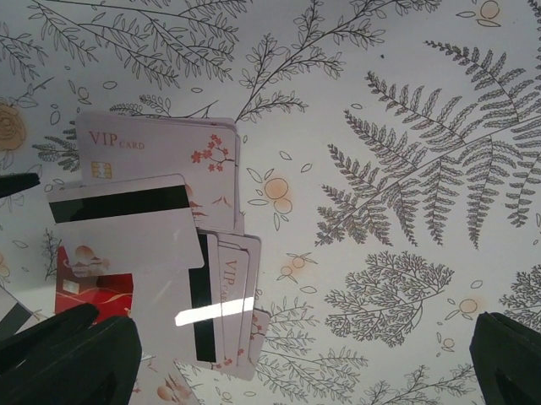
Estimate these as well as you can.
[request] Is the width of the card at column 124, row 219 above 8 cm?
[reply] no
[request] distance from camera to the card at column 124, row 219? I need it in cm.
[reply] 20.5
